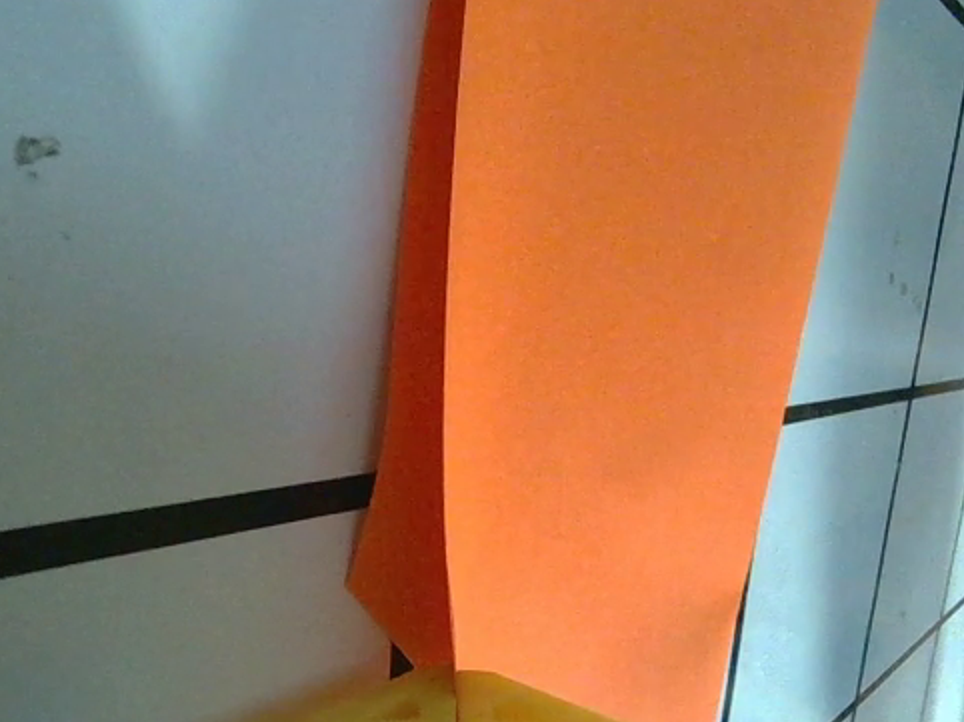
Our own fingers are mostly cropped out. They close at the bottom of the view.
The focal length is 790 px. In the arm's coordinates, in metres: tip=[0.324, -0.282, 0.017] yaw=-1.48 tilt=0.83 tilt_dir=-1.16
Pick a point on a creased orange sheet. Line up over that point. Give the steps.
Creased orange sheet: at (655, 89)
Where the gripper would land: (404, 686)
Offset right in the image ≈ 0.045 m
Offset up in the image ≈ 0.074 m
Image right, in the arm's axes = (cos(yaw), sin(yaw)) = (cos(-1.48), sin(-1.48)) = (0.091, -0.996)
Image up, in the arm's axes = (-sin(yaw), cos(yaw)) = (0.996, 0.091)
Move = offset right * image right + offset up * image up = 0.045 * (0.091, -0.996) + 0.074 * (0.996, 0.091) = (0.078, -0.038) m
New position = tip + move = (0.324, -0.282) + (0.078, -0.038) = (0.402, -0.320) m
Distance to move = sqrt(0.078^2 + (-0.038)^2) = 0.087 m
Lined up already (within 0.02 m)? 0.087 >= 0.02, so no
